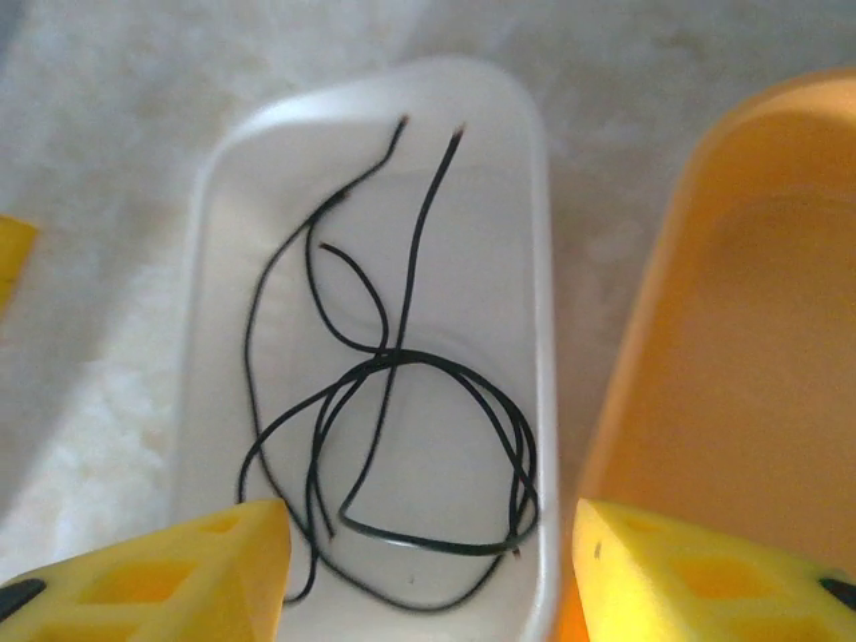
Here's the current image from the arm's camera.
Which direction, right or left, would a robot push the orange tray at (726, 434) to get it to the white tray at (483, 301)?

left

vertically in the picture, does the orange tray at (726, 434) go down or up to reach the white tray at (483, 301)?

up

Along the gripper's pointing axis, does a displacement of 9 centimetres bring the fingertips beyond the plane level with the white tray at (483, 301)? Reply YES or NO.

NO

